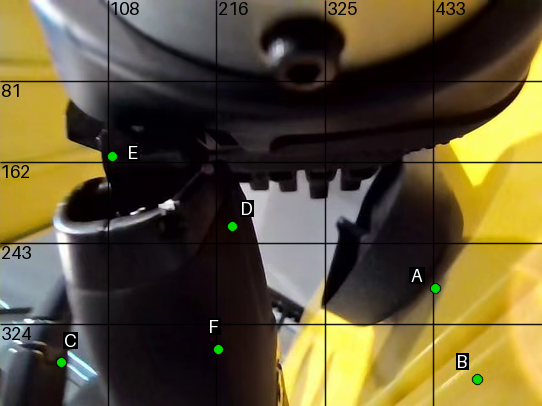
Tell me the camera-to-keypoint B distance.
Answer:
approximately 9.8 cm
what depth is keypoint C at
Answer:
approximately 17.8 cm
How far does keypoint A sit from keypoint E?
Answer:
approximately 15.9 cm
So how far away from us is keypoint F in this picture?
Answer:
approximately 7.0 cm
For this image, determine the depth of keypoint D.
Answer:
approximately 7.5 cm
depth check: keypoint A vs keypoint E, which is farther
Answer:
keypoint A
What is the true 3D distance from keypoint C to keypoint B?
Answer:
approximately 24.7 cm
